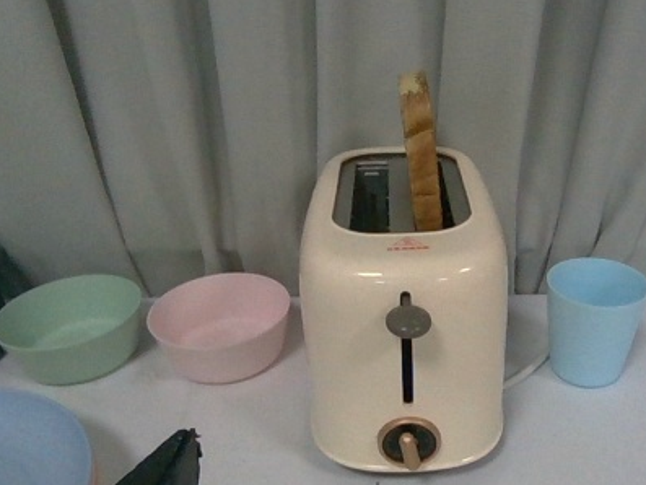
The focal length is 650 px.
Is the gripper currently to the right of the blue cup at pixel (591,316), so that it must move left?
No

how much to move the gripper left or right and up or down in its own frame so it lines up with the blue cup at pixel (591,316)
13.9 cm right, 18.1 cm down

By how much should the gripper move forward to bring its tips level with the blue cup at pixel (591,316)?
~31.7 cm

